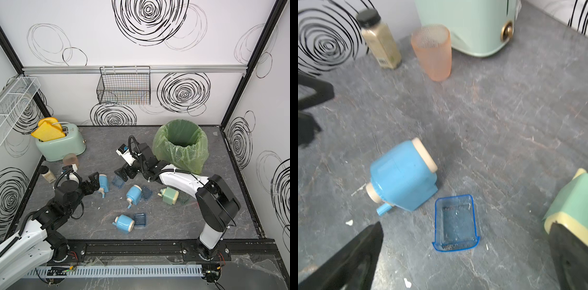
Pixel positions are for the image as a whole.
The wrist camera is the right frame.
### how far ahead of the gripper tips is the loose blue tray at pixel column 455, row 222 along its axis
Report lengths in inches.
roughly 4.0 in

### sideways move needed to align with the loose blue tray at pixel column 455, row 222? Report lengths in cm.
left: 1.6 cm

